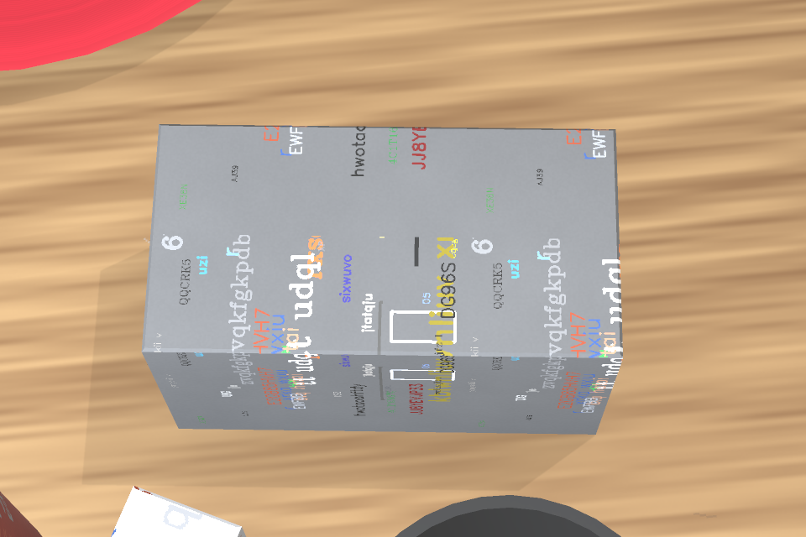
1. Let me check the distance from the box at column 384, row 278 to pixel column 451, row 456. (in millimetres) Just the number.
80
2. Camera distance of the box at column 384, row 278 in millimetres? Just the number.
437
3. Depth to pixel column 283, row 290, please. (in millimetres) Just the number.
436
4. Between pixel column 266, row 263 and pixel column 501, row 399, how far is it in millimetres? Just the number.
77
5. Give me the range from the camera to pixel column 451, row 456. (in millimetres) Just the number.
495
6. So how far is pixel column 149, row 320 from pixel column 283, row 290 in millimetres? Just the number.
35
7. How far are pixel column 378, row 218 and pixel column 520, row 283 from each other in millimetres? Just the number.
41
